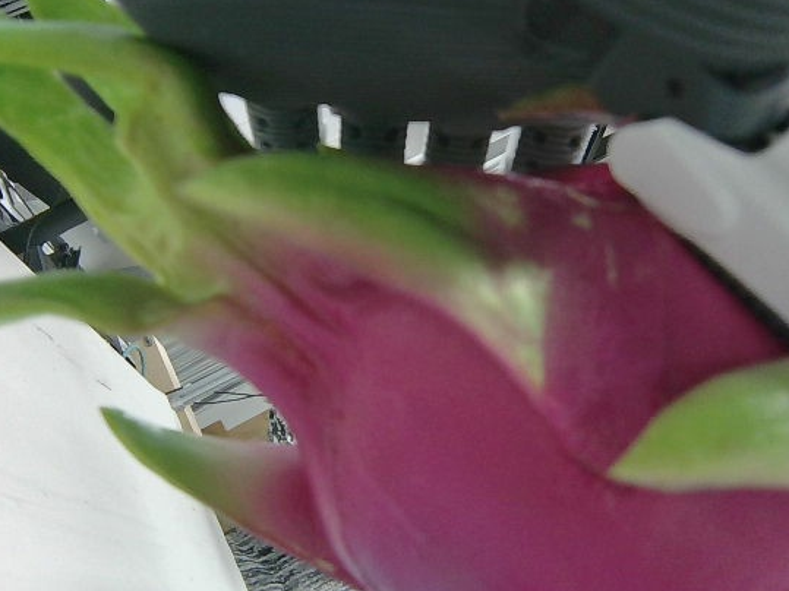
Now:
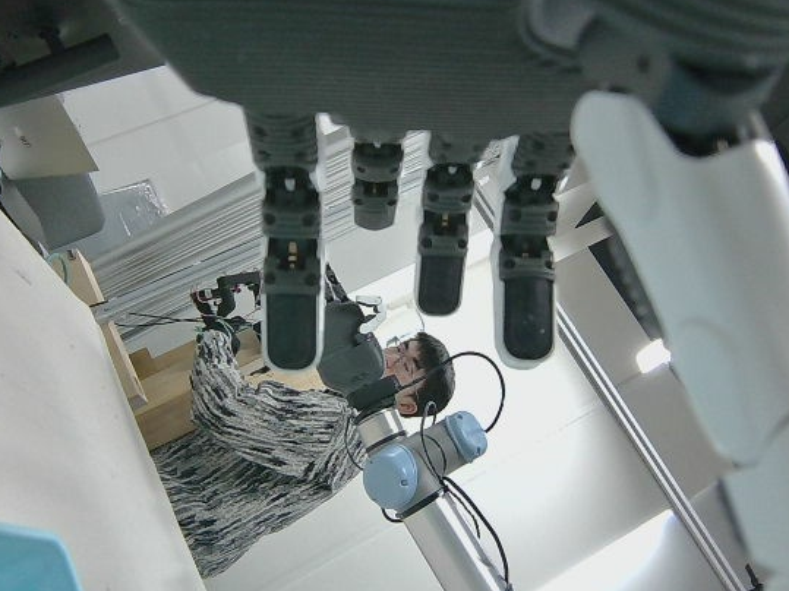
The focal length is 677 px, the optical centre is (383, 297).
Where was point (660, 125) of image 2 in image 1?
on the gripper
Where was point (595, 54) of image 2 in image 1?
on the gripper
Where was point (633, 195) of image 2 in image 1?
moved
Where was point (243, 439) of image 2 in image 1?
hidden
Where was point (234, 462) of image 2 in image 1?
hidden
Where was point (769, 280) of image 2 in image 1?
out of view
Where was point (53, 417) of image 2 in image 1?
[133, 532]
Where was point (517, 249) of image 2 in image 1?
moved
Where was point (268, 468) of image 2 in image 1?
hidden
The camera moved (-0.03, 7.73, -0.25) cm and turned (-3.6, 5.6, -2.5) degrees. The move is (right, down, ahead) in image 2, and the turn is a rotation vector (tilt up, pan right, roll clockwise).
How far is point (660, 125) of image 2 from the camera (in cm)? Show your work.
In image 1: it moves with the camera, so can't triangulate
Estimated depth ≈ 7.5 cm
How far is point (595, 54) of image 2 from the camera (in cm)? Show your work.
In image 1: it moves with the camera, so can't triangulate
Estimated depth ≈ 7.6 cm
